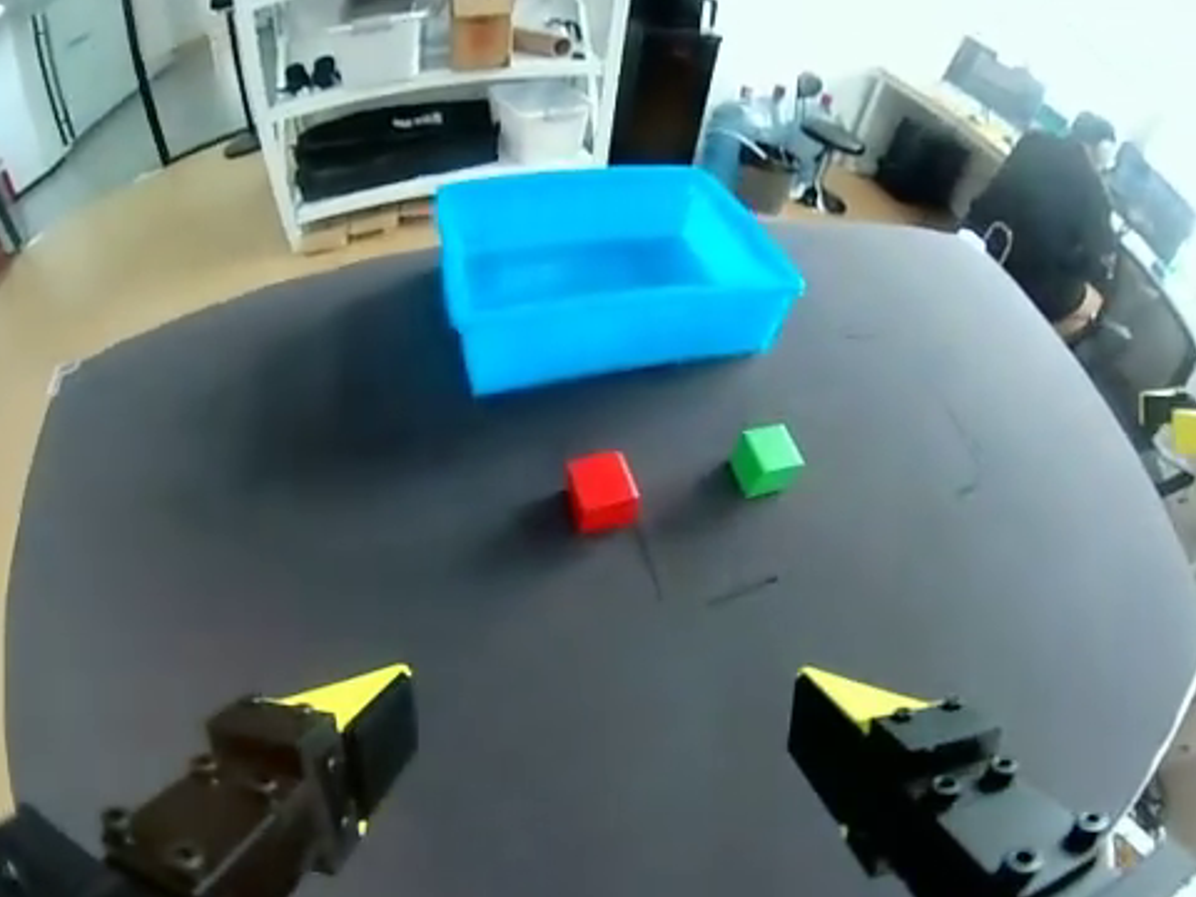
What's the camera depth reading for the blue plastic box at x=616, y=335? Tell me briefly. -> About 312 millimetres.
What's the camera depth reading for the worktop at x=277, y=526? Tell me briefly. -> About 266 millimetres.
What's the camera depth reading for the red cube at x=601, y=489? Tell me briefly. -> About 269 millimetres.
